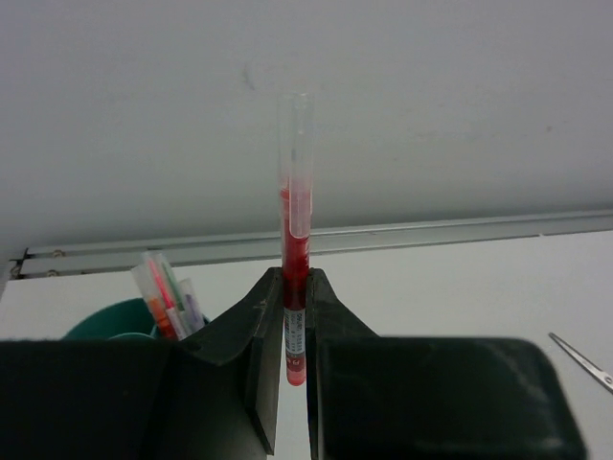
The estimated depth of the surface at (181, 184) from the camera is 18.3 inches.
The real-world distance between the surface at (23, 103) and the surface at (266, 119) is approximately 9.3 inches.
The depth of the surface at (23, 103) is 14.0 inches.
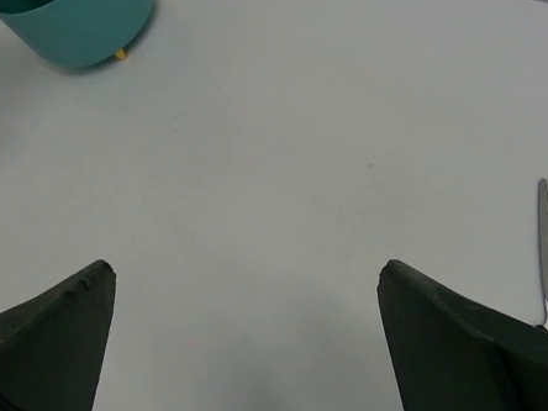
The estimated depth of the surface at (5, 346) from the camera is 3.2 inches.
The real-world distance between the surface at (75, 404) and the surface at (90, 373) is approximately 0.5 inches.
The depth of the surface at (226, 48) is 17.9 inches.
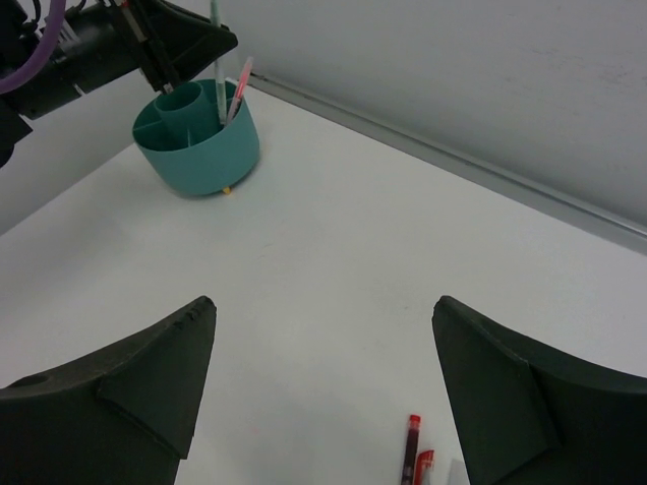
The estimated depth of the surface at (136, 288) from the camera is 18.8 inches.
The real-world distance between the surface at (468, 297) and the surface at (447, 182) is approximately 6.3 inches.
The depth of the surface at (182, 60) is 15.0 inches.
